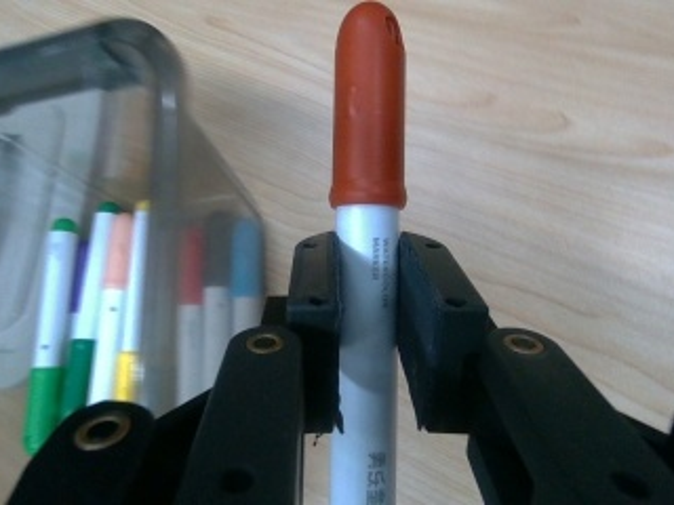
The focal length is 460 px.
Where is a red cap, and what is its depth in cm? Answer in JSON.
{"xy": [369, 55], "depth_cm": 10.2}
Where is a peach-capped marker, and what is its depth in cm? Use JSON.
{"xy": [367, 196], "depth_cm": 9.9}
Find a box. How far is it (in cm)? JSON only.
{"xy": [32, 131], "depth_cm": 23.8}
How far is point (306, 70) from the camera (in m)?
0.30
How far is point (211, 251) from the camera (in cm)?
26.4
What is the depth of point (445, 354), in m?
0.08
